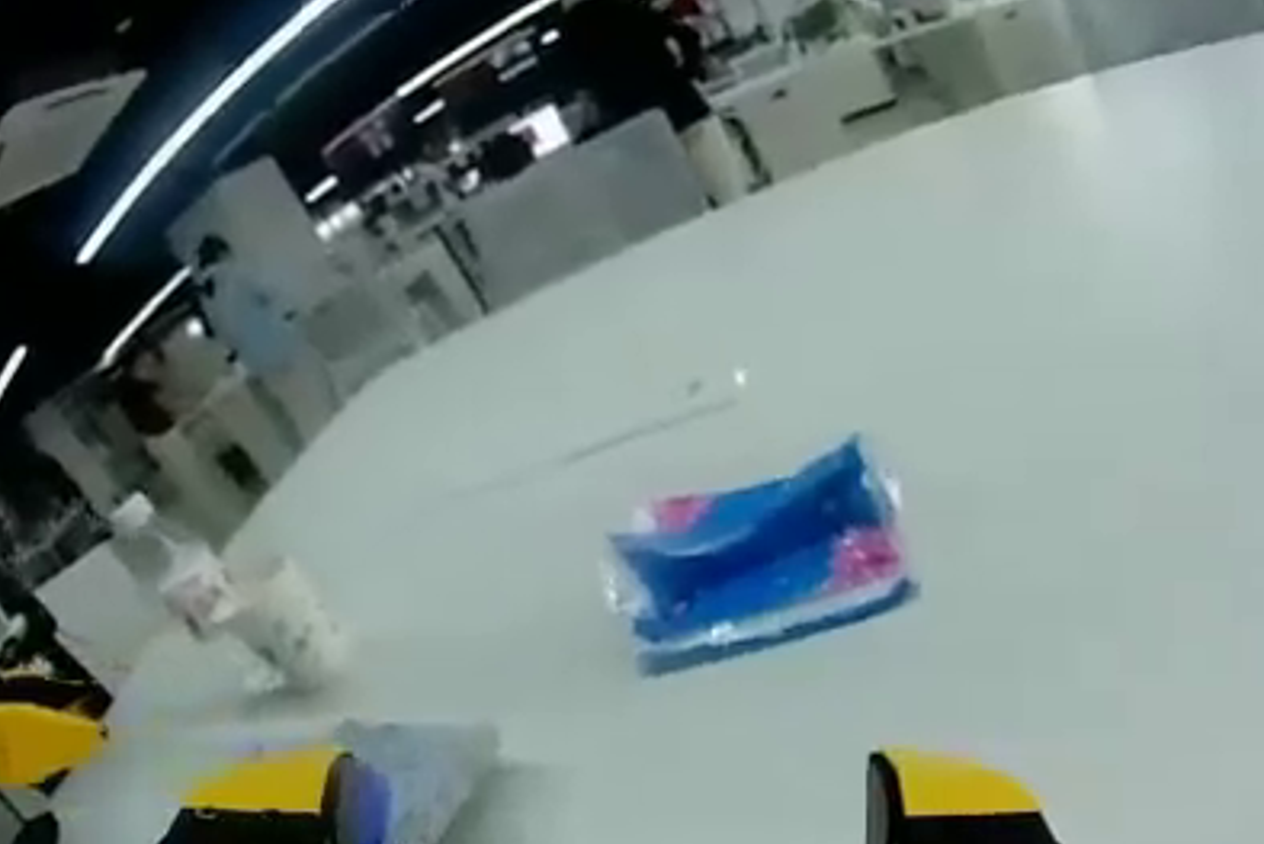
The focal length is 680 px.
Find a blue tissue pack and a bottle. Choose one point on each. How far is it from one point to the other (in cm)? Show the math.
Blue tissue pack: at (726, 572), depth ≈ 30.8 cm
Bottle: at (168, 563), depth ≈ 40.6 cm
Gap in the image plane ≈ 36.2 cm
Depth gap = 40.6 - 30.8 = 9.8 cm
Total distance = √(gap in the image plane² + depth gap²) = √(36.2² + 9.8²) = 37.5 cm
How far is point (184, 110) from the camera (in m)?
3.358
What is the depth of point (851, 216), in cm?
65.0
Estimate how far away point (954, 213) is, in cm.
53.0
